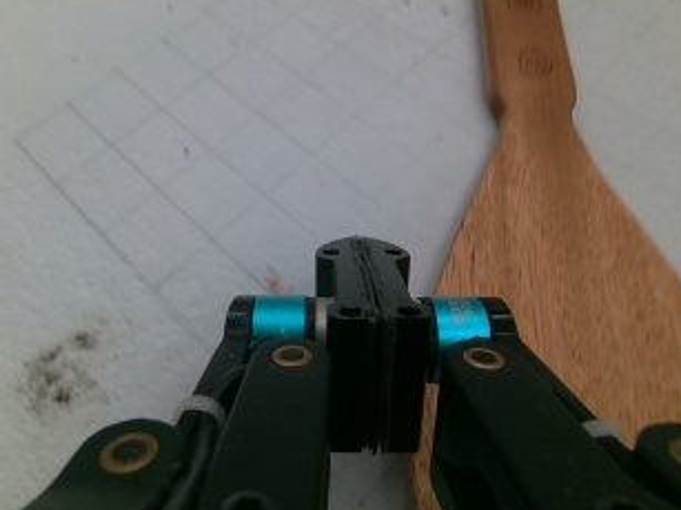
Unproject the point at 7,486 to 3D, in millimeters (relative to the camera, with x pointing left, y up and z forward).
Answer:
(75, -52, 102)

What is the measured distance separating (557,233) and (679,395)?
0.046 m

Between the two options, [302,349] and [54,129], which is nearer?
[302,349]

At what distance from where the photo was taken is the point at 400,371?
0.071m

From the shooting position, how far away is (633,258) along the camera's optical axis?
0.130 meters

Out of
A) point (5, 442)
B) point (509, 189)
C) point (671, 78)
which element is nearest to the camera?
point (5, 442)

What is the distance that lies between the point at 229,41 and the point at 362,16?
0.048m

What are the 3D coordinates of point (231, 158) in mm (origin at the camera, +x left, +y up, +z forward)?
(33, 29, 143)

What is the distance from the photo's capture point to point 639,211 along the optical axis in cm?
14.0

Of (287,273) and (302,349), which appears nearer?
(302,349)

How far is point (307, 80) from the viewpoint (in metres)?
0.158

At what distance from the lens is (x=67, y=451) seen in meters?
0.106

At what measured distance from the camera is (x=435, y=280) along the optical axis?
0.126m

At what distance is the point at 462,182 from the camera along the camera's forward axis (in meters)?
0.142

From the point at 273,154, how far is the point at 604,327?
0.101m

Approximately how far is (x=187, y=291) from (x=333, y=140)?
0.206 feet

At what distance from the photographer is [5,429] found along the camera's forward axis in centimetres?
10.8

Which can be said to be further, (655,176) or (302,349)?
(655,176)

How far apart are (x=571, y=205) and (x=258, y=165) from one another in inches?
3.47

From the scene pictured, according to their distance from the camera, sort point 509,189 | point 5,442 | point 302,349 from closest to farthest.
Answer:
point 302,349 < point 5,442 < point 509,189

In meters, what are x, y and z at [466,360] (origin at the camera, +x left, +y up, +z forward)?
(-0.017, -0.014, 0.067)

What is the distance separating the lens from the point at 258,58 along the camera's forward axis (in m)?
0.161

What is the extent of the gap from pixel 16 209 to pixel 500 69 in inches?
5.89
